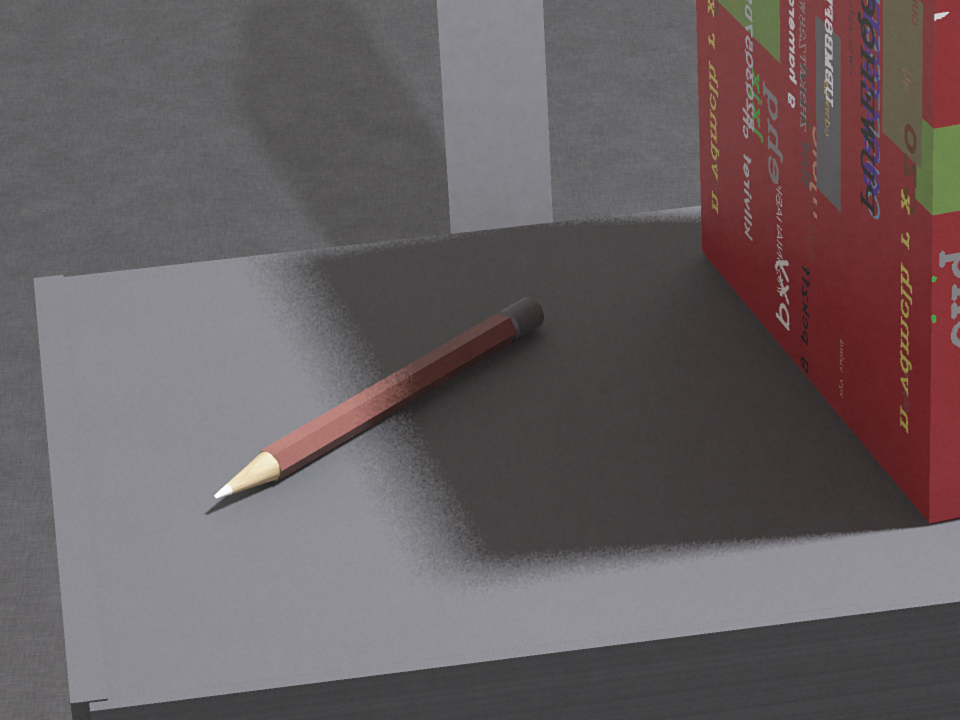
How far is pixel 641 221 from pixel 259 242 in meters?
3.364

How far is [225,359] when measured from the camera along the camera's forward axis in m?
0.900

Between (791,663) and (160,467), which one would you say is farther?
(160,467)

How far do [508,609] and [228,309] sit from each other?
0.582 feet

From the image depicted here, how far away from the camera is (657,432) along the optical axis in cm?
85.2

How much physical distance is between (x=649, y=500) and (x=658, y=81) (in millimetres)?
3910

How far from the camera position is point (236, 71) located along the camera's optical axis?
4.814 meters

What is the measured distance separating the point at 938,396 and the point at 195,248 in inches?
139.66

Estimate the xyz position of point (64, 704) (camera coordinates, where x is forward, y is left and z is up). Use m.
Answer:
(3.381, 0.411, -0.341)

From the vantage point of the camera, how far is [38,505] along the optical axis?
3.739 metres

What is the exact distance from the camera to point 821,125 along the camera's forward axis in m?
0.829

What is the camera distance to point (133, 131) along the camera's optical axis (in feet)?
15.235

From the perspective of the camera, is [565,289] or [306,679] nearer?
[306,679]

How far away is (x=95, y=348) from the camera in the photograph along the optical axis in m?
0.909

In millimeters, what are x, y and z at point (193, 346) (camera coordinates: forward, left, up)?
(907, 76, 4)

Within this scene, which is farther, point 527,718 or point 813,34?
point 813,34

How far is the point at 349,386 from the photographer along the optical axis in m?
0.883
